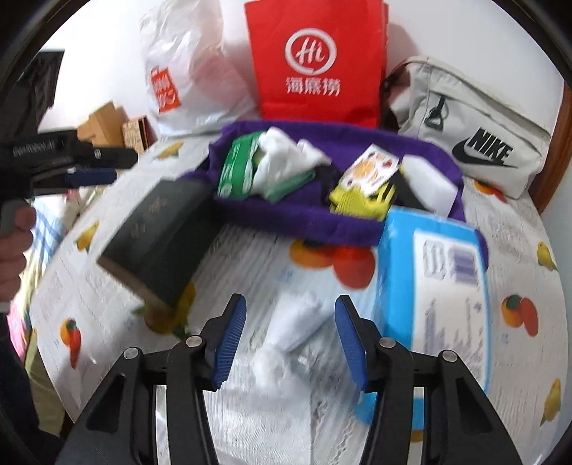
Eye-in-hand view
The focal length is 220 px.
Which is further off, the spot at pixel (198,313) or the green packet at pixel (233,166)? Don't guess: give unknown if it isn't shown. The green packet at pixel (233,166).
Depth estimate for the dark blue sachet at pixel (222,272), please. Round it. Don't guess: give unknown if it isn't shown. unknown
